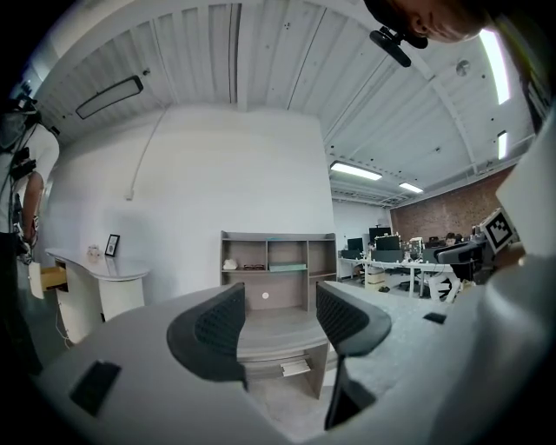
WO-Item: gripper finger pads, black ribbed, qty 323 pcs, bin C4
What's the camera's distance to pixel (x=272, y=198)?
Estimated at 1089 millimeters.
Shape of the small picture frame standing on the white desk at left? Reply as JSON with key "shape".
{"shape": "rectangular"}
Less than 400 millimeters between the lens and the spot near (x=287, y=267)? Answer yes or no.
No.
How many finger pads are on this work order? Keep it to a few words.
323 pcs
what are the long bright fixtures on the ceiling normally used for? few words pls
Lighting the room
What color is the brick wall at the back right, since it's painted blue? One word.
Brown
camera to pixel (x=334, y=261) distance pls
Maybe 1000 millimeters.
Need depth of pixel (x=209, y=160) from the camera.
That's 1023 millimeters.
